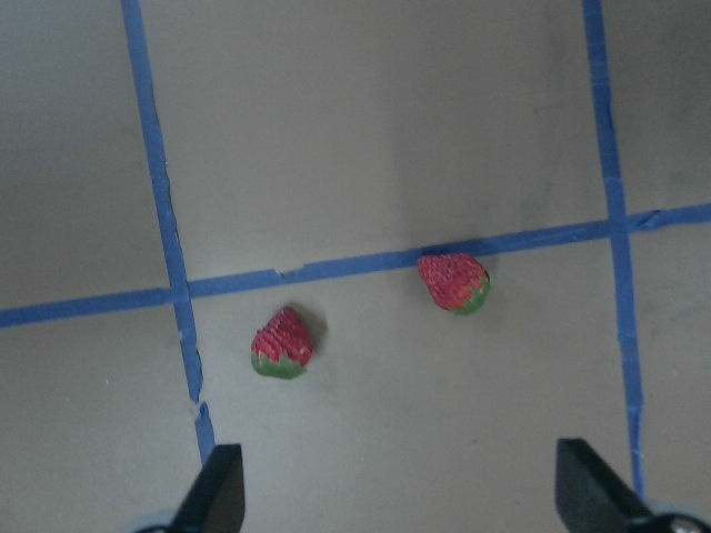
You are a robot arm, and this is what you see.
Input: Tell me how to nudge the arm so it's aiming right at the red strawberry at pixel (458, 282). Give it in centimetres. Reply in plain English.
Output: The in-plane displacement between the gripper axis and the red strawberry at pixel (458, 282) amounts to 3.7 centimeters right and 4.0 centimeters up.
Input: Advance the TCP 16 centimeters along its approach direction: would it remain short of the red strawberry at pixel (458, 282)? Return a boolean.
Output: false
